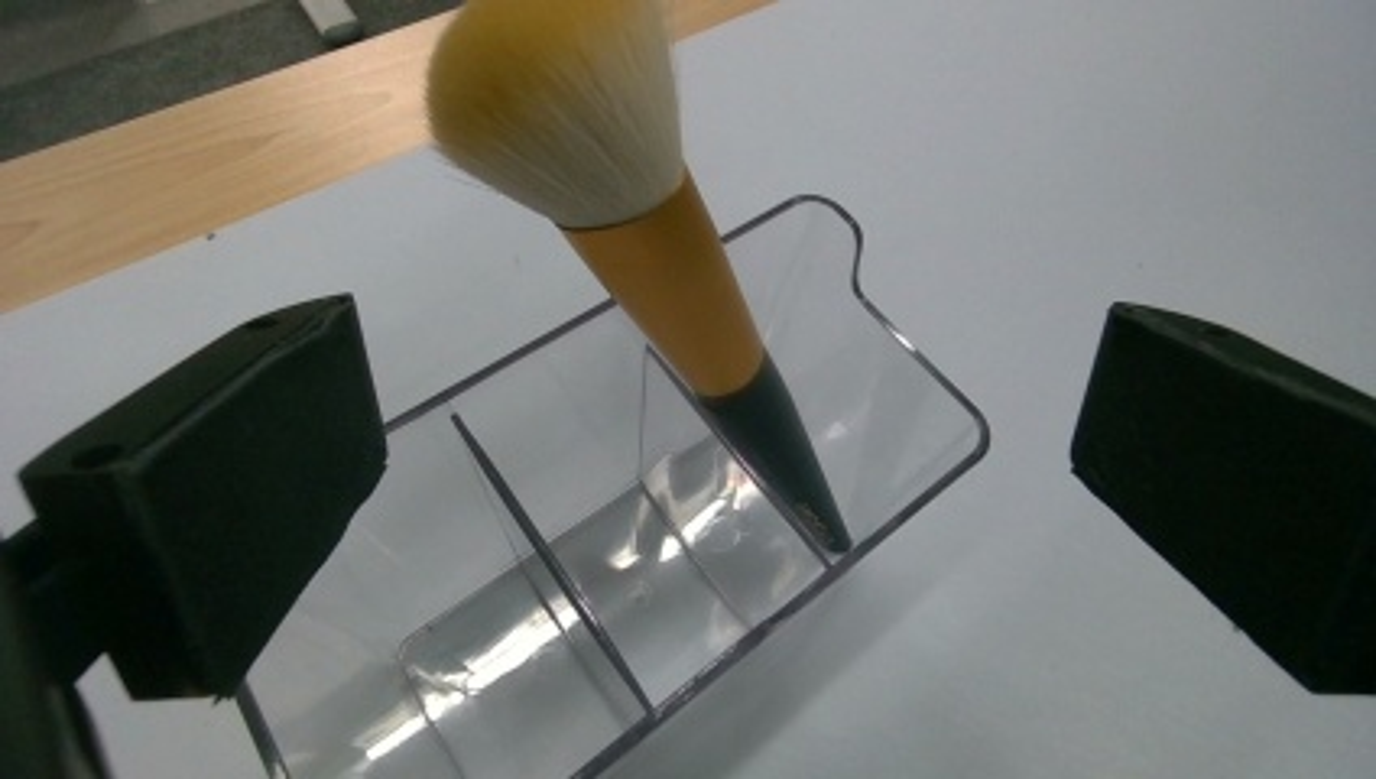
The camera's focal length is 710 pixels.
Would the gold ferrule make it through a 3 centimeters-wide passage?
yes
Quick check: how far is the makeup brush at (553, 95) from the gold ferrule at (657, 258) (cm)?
about 3.1 centimeters
